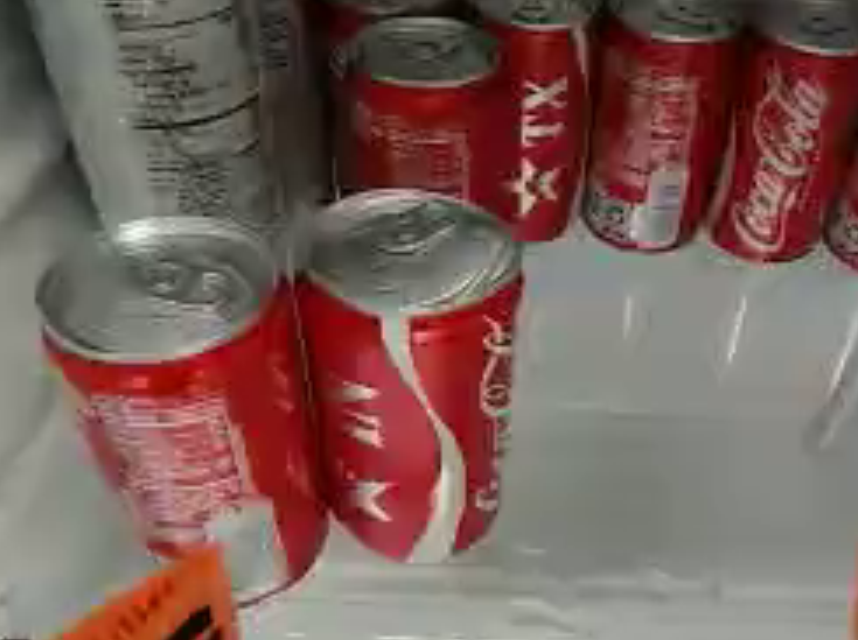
Prompt: Is the neighbour can at <670, 36> neither left of the centre nor in the exact middle of the photo?
Response: Yes

Prompt: If the only one of the red drink can at <173, 337> and the neighbour can at <670, 36> left unmoved is the one nearest the lens, is the red drink can at <173, 337> left unmoved?
Response: Yes

Prompt: After rotating the image 180 degrees, would the neighbour can at <670, 36> be shown higher than the red drink can at <173, 337>?
Response: No

Prompt: Would the neighbour can at <670, 36> appear on the right or left if this photo were shown mirrored?
Response: Left

